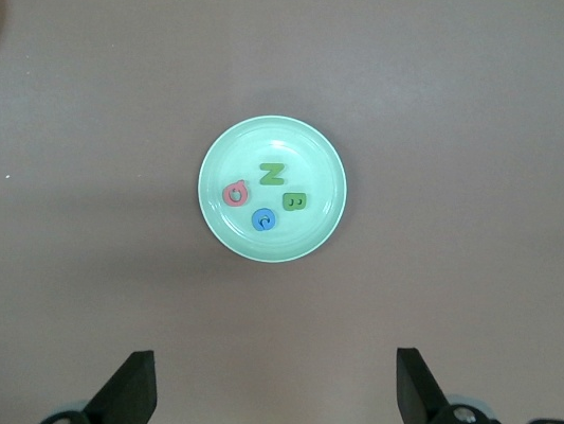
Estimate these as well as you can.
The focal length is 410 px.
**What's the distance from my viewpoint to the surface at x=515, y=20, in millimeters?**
Around 524 mm

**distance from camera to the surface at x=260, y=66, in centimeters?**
Around 54.5 cm

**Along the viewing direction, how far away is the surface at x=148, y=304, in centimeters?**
Around 61.1 cm

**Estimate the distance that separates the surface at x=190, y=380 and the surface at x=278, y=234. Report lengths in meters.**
Around 0.266 m

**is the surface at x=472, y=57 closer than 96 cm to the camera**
Yes

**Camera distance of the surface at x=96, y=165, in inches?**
Around 22.6 in

